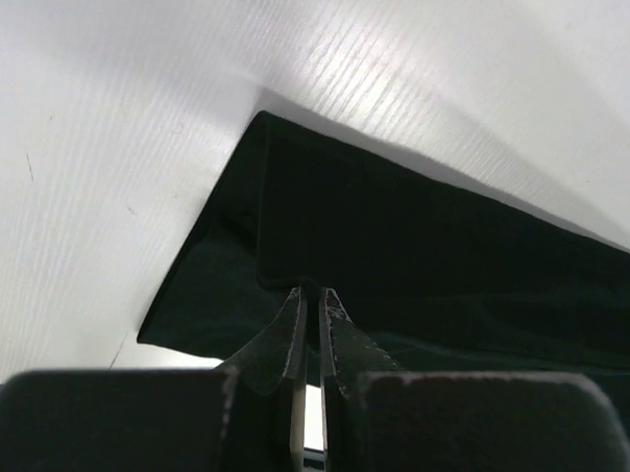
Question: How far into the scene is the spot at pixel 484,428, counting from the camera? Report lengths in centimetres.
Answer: approx. 3.0 cm

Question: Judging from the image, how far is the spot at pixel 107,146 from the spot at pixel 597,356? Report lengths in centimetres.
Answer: approx. 45.7 cm

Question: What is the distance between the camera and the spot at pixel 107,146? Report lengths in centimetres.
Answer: approx. 23.4 cm

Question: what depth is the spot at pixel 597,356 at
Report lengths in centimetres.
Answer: approx. 39.1 cm

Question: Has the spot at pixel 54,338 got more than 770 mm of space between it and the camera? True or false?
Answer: false

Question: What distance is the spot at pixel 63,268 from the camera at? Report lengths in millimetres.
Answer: approx. 290 mm

